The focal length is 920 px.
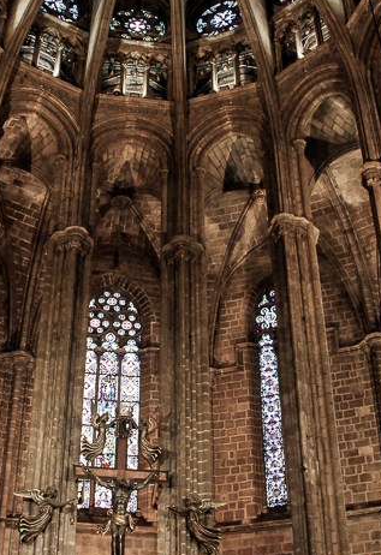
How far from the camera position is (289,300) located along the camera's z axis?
17377 millimetres

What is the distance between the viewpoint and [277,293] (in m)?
17.9

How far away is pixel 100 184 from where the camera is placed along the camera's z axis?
22.8 meters

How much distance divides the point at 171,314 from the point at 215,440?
218 inches

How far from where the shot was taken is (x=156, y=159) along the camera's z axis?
2127cm

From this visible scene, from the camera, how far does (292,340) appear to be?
1687 centimetres

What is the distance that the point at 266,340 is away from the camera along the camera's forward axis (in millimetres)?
23656

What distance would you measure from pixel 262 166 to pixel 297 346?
5.36 m

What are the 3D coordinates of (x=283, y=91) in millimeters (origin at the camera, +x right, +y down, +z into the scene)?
(2054, -4126, 20248)

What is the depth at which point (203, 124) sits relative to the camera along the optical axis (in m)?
20.9

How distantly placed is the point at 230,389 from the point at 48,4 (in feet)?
34.4

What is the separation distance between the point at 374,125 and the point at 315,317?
13.0 ft

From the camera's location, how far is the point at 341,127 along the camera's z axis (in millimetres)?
20612

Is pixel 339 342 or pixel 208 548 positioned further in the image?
pixel 339 342

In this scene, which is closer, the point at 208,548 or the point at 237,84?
the point at 208,548

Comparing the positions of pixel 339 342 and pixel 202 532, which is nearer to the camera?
pixel 202 532

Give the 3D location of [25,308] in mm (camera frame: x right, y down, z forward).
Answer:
(-4203, 778, 23319)

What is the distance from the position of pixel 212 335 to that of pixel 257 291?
1709 mm

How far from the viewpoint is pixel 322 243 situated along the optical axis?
23.7m

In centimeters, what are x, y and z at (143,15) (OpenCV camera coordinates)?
(-120, -674, 2326)

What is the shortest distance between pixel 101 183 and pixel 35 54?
12.1ft
